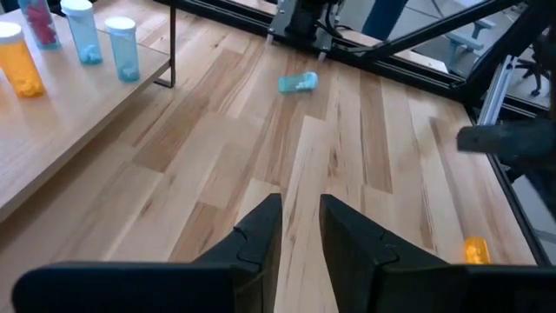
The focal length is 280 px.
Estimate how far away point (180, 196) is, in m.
0.282
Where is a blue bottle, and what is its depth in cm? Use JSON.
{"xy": [304, 82], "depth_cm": 44.7}
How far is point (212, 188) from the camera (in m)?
0.297
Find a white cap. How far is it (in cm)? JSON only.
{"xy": [120, 24], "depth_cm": 27.0}
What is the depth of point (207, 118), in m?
0.365
